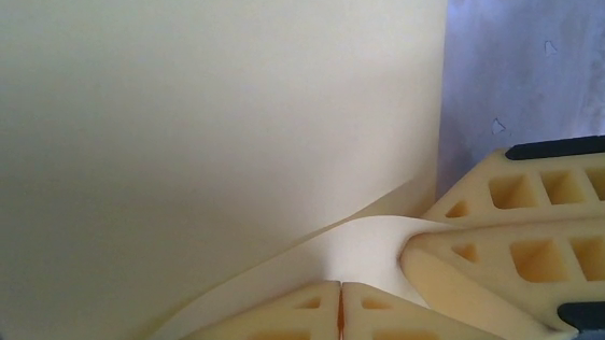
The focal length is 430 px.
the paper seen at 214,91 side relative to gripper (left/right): Left
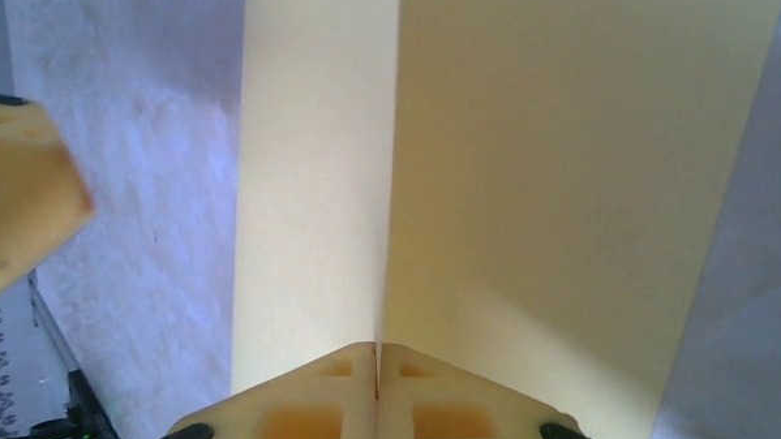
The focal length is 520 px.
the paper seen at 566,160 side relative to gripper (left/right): Right
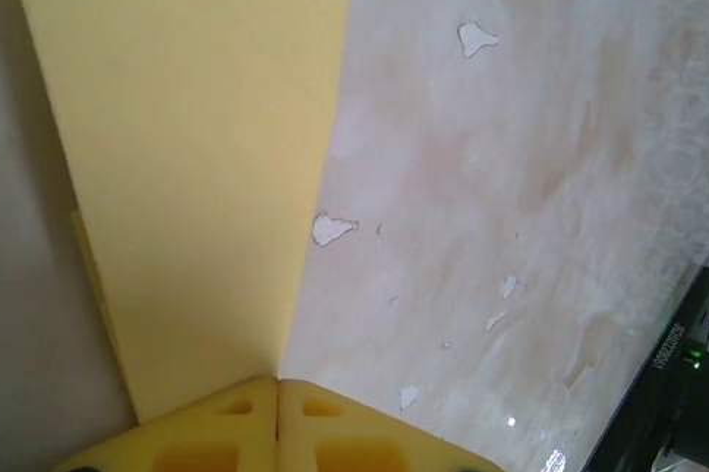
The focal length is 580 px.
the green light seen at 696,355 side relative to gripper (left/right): Right
